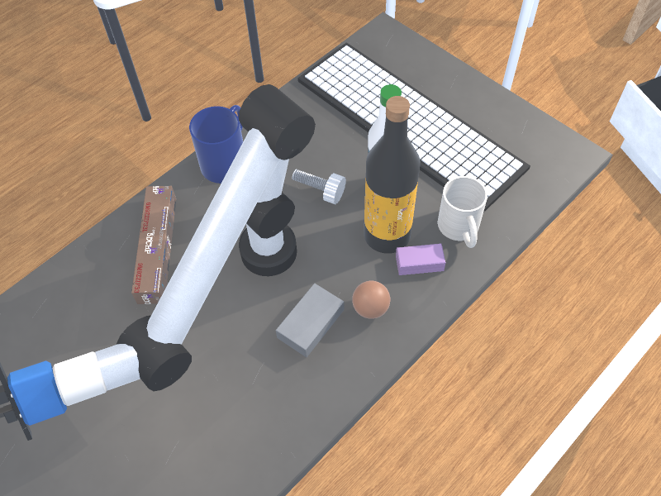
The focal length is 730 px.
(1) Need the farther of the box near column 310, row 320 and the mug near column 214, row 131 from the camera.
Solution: the mug
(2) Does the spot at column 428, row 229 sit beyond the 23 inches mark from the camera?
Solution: yep
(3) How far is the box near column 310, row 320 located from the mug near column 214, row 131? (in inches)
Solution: 15.3 inches
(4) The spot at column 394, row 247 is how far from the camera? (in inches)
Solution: 45.2 inches
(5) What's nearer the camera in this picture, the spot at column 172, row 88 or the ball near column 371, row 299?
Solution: the ball near column 371, row 299
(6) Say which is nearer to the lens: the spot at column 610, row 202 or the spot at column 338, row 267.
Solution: the spot at column 338, row 267
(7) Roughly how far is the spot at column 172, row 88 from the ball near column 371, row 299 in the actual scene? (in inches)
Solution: 59.9 inches
